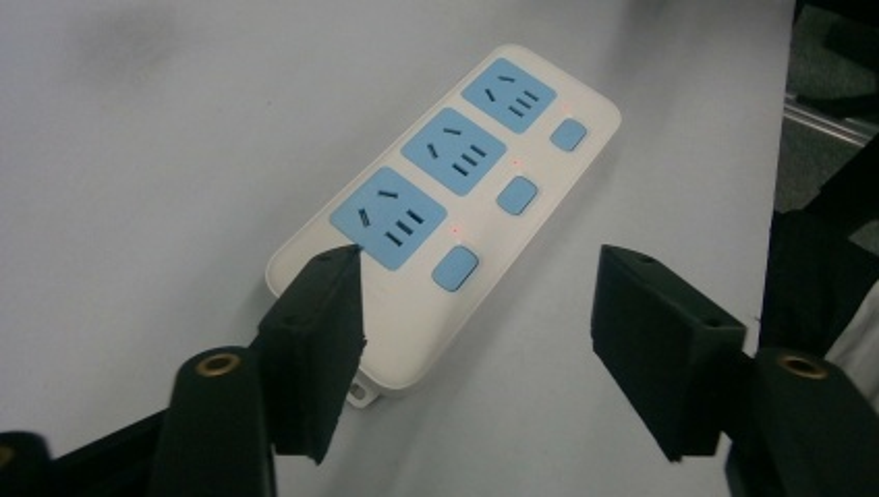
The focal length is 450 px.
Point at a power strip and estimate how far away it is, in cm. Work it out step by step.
Location: (446, 206)
Edges: (382, 154), (502, 274)
Span in pixels = √((502 - 382)² + (274 - 154)²) = 170 px
Physical span ≈ 7.0 cm
Depth = focal length · physical span / span in pixels = 450 · 7.0 / 170 = 18.5 cm
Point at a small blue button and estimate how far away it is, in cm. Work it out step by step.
Location: (459, 264)
Edges: (438, 285), (471, 253)
Span in pixels = √((471 - 438)² + (285 - 253)²) = 46 px
Physical span ≈ 1.8 cm
Depth = focal length · physical span / span in pixels = 450 · 1.8 / 46 = 17.6 cm
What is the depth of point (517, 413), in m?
0.178
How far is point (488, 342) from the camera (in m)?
0.188
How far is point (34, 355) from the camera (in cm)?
17.1
